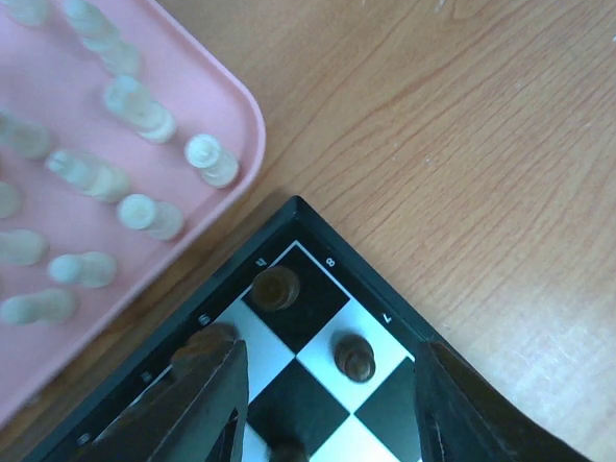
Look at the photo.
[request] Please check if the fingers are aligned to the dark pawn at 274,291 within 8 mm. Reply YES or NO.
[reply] NO
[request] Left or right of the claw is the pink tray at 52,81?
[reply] left
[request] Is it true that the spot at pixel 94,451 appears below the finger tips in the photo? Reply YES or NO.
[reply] YES
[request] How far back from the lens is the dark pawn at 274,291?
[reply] around 134 mm
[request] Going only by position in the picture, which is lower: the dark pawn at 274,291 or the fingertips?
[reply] the fingertips
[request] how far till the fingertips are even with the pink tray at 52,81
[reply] around 125 mm
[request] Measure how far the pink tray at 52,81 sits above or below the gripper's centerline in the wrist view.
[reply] 51 mm up
